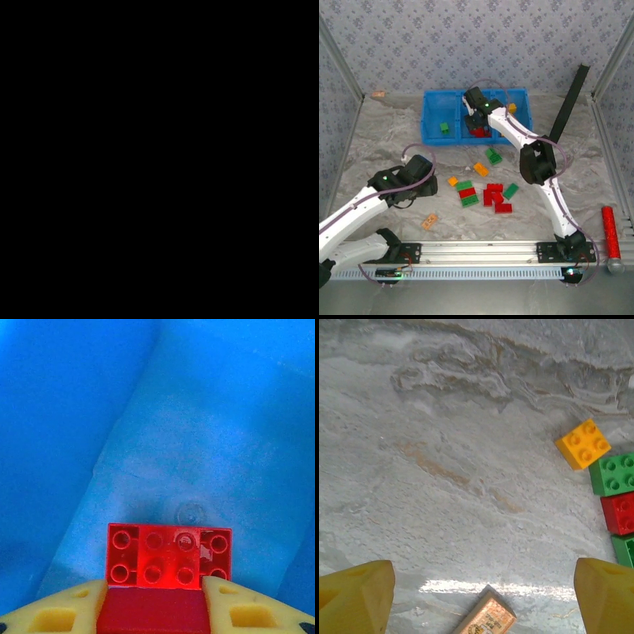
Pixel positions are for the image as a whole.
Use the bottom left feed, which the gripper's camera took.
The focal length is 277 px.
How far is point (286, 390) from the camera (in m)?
0.169
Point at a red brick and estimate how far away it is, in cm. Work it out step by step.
Pixel: (169, 555)
Opposite edges: (107, 554), (231, 559)
Apparent span = √((231 − 107)² + (559 − 554)²) = 124 px
Actual span ≈ 6.3 cm
Distance from the camera = focal length × actual span / apparent span = 277 × 6.3 / 124 = 14.1 cm
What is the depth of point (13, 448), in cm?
7.5
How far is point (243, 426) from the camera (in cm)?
16.7
